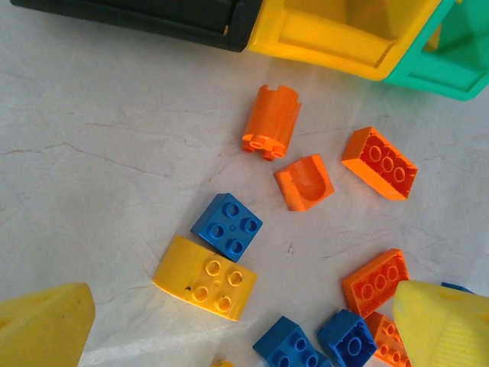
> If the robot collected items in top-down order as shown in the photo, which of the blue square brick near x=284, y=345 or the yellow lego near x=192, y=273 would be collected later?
the blue square brick
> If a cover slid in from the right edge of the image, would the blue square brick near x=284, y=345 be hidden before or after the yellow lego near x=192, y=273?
before
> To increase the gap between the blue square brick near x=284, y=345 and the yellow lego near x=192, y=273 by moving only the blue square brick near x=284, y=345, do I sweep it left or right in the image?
right
